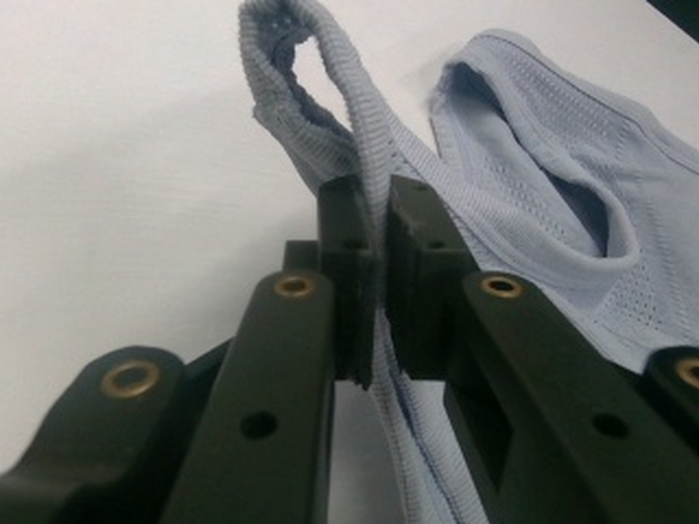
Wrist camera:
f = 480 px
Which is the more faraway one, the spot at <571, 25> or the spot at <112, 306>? The spot at <571, 25> is the farther one.
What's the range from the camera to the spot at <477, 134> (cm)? The depth is 22.7 centimeters.
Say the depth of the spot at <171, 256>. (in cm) The depth is 16.0 centimeters.
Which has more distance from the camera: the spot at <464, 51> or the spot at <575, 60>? The more distant is the spot at <575, 60>.
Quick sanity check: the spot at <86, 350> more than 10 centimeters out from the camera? Yep.
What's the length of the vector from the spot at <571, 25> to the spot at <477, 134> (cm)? Best guess: 17.0 centimeters.
